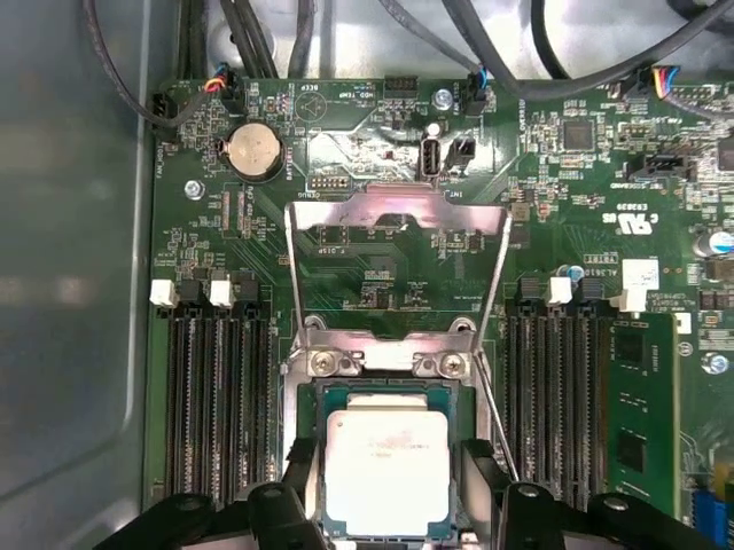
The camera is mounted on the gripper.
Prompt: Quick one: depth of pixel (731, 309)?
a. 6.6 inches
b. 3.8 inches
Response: a

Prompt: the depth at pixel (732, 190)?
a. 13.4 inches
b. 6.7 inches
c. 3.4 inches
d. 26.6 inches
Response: b

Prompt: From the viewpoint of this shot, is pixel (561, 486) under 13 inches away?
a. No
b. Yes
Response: b

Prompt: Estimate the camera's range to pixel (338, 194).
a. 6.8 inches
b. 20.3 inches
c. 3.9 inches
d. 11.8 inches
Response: a

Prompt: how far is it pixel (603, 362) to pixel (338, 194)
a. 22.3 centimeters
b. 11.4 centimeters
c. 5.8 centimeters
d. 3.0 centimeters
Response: b

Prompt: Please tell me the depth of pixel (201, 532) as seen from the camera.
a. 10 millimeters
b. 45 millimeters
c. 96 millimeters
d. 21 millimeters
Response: c

